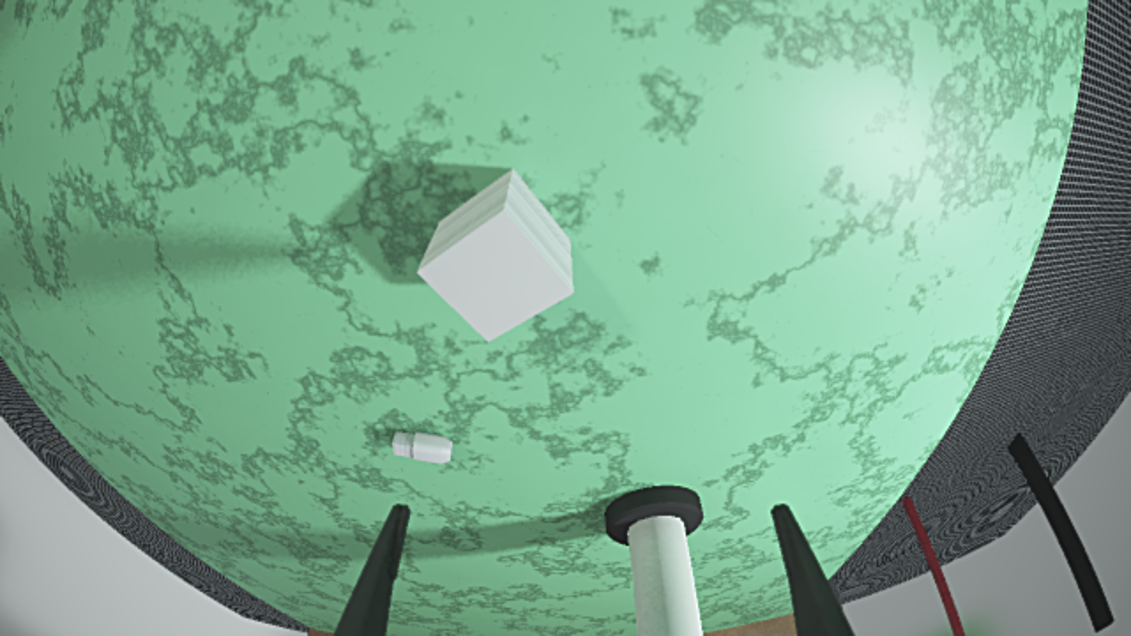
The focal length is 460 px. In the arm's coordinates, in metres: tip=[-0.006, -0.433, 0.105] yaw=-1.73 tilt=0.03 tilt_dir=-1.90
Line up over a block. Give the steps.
Block: pixel (499, 258)
Going straight down, the gripper lands at: (576, 261)
Gap right in the image ≈ -0.032 m
Gap up in the image ≈ 0.028 m
Image right, in the arm's axes = (cos(yaw), sin(yaw)) = (cos(-1.73), sin(-1.73)) = (-0.159, -0.987)
Image up, in the arm's axes = (-sin(yaw), cos(yaw)) = (0.987, -0.159)
Move = gap right × image right + gap up × image up = -0.032 × (-0.159, -0.987) + 0.028 × (0.987, -0.159) = (0.033, 0.027) m
Goal = tip + move = (-0.006, -0.433) + (0.033, 0.027) = (0.027, -0.406) m
Length of the move = √(0.033² + 0.027²) = 0.043 m
Lined up to begin with (within 0.02 m)? 0.043 ≥ 0.02, so no
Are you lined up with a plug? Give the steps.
Plug: pixel (423, 447)
Going straight down, the gripper lands at: (576, 261)
Gap right in the image ≈ -0.104 m
Gap up in the image ≈ -0.140 m
Image right, in the arm's axes = (cos(yaw), sin(yaw)) = (cos(-1.73), sin(-1.73)) = (-0.159, -0.987)
Image up, in the arm's axes = (-sin(yaw), cos(yaw)) = (0.987, -0.159)
Move = gap right × image right + gap up × image up = -0.104 × (-0.159, -0.987) + (-0.140) × (0.987, -0.159) = (-0.122, 0.125) m
Goal = tip + move = (-0.006, -0.433) + (-0.122, 0.125) = (-0.128, -0.308) m
Length of the move = √((-0.122)² + 0.125²) = 0.175 m
Lined up (within 0.02 m)? 0.175 ≥ 0.02, so no
